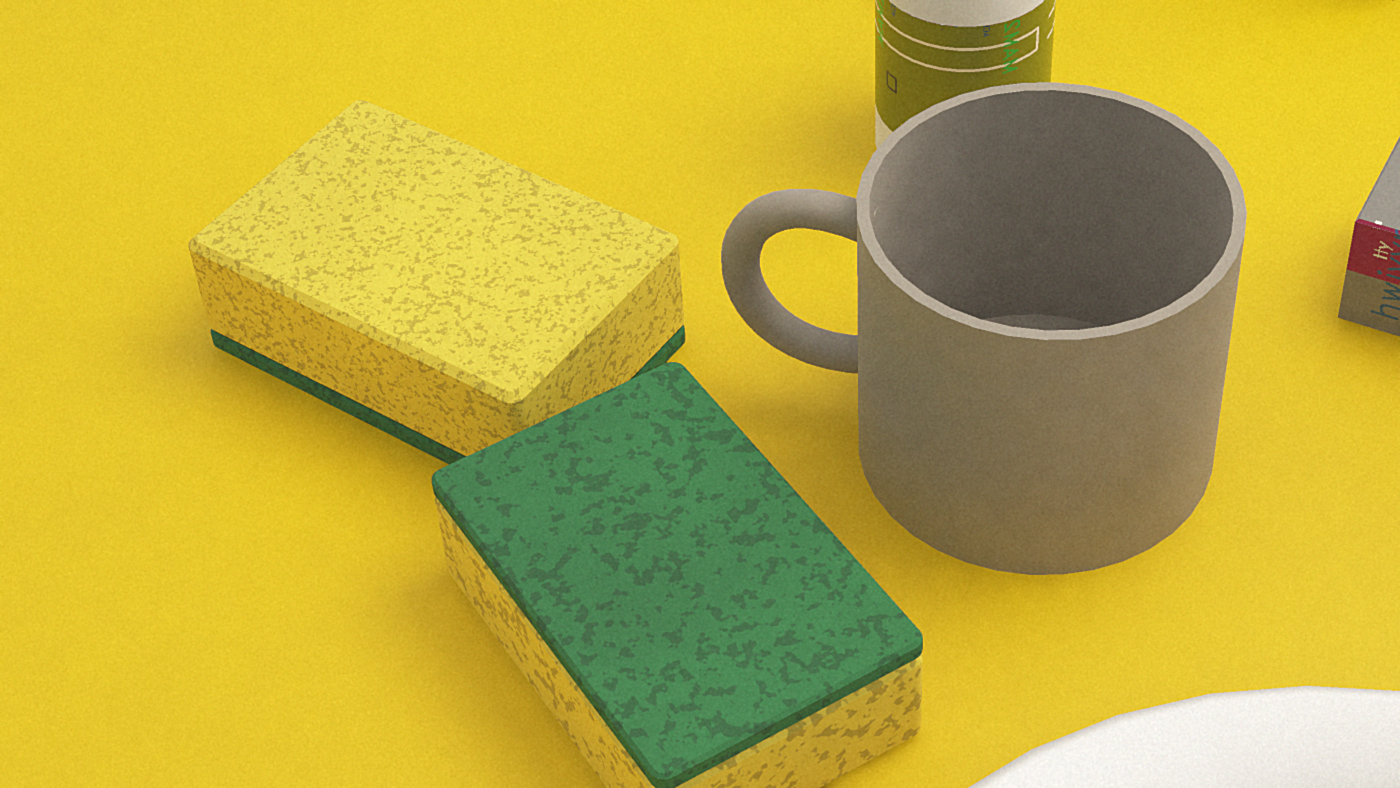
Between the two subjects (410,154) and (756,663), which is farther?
(410,154)

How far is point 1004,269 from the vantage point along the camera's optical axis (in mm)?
675

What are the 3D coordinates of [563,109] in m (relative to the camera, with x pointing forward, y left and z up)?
(0.764, 0.040, 0.084)

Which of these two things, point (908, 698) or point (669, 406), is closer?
point (908, 698)

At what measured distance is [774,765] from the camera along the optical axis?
57.0 centimetres

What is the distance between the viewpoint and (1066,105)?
635mm

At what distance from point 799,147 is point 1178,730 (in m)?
0.243

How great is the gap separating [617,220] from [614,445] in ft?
0.254

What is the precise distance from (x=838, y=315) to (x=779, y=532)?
11.5 cm

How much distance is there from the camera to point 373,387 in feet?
2.170

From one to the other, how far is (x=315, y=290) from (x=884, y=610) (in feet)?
0.580

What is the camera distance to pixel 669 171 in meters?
0.742

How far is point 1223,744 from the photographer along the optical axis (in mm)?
567

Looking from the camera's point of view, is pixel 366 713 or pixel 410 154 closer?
pixel 366 713

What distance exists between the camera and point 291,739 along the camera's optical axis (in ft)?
1.986

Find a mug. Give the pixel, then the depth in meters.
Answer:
[1029, 253], 0.671 meters

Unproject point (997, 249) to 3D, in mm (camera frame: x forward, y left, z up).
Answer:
(670, -77, 38)

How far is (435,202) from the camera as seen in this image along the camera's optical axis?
678mm
